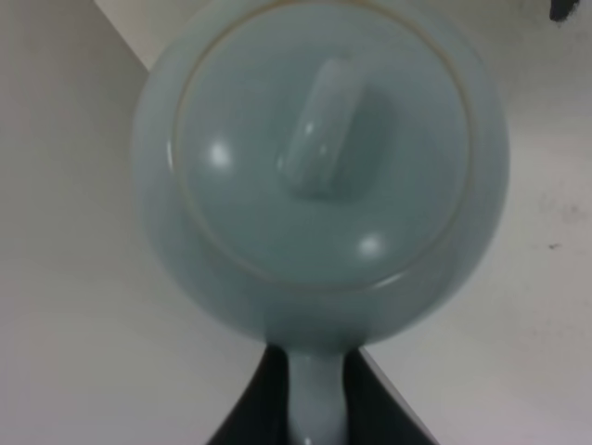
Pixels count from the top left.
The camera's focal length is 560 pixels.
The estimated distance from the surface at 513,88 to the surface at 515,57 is 1 cm.
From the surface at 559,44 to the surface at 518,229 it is 8 cm.
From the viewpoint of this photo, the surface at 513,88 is 18 cm away.
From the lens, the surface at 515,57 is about 18 cm away.
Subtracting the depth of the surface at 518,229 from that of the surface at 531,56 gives -5 cm.
